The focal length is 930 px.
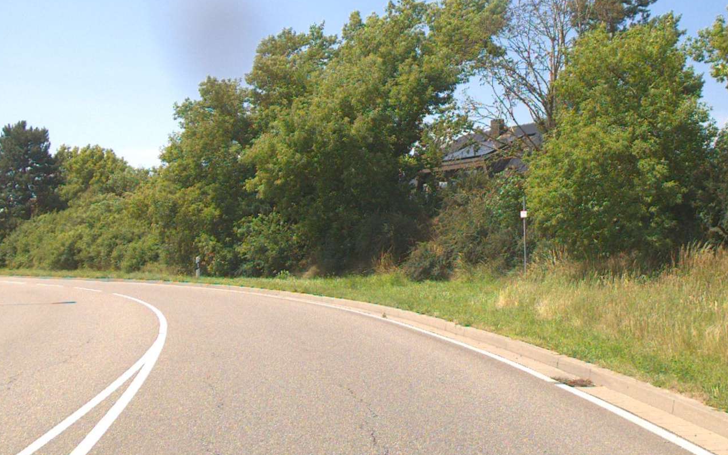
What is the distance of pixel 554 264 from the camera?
2725 cm

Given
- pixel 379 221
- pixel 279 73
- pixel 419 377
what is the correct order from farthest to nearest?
pixel 279 73 > pixel 379 221 > pixel 419 377

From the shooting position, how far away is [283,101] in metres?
40.3

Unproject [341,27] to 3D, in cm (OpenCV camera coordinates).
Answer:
(-108, -925, 4514)

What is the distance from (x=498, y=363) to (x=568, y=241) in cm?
1520

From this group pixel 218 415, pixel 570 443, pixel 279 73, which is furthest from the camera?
pixel 279 73

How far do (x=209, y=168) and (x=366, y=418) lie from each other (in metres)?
40.9

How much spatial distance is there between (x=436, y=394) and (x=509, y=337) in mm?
4461

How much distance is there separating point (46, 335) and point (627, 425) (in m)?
11.4

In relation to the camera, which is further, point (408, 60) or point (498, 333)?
point (408, 60)

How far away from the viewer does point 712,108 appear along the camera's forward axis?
90.4 ft

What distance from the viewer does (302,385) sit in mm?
9518

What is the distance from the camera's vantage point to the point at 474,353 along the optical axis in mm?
12256

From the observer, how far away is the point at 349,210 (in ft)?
126

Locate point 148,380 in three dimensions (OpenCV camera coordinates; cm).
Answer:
(-230, 156, 999)

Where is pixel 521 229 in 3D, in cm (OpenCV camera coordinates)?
(514, 7, 3022)

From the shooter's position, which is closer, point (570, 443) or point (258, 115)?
point (570, 443)

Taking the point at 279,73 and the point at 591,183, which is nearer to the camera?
the point at 591,183

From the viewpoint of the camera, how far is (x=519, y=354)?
40.3 feet

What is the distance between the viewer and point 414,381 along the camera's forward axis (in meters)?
9.93

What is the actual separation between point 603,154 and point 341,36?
73.6ft

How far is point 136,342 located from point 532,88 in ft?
67.5

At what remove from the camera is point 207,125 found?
51.3 metres
